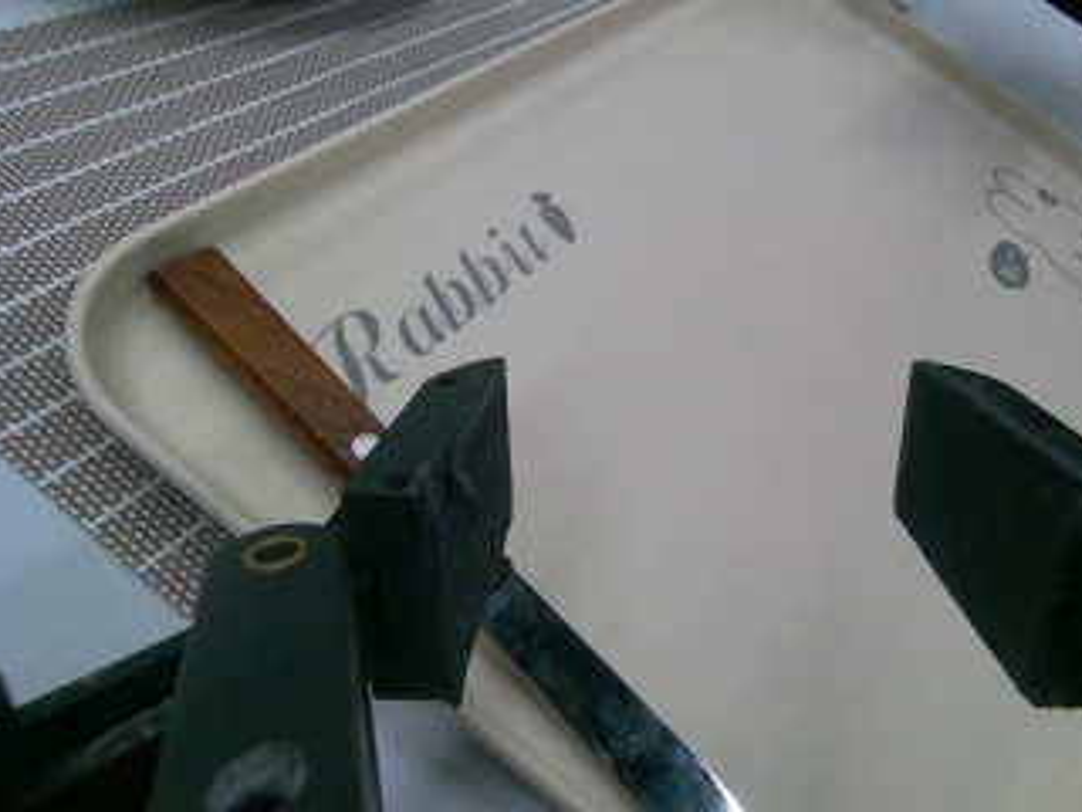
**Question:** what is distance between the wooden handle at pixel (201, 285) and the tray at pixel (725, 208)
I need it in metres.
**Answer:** 0.162 m.

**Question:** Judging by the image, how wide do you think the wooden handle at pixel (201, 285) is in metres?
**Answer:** 0.014 m.

